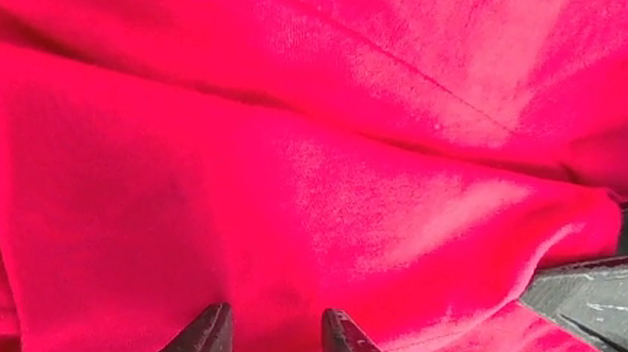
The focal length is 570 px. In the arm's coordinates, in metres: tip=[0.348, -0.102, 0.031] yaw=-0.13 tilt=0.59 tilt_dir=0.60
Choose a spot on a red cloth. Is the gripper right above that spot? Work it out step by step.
Red cloth: at (109, 115)
Where the gripper would land: (267, 312)
Gap right in the image ≈ -0.035 m
Gap up in the image ≈ 0.057 m
Image right, in the arm's axes = (cos(yaw), sin(yaw)) = (cos(-0.13), sin(-0.13)) = (0.992, -0.130)
Image up, in the arm's axes = (-sin(yaw), cos(yaw)) = (0.130, 0.992)
Move = gap right * image right + gap up * image up = -0.035 * (0.992, -0.130) + 0.057 * (0.130, 0.992) = (-0.027, 0.061) m
Target = tip + move = (0.348, -0.102) + (-0.027, 0.061) = (0.321, -0.041) m
Length of the move = sqrt((-0.027)^2 + 0.061^2) = 0.067 m
Lined up (within 0.02 m)? 0.067 >= 0.02, so no
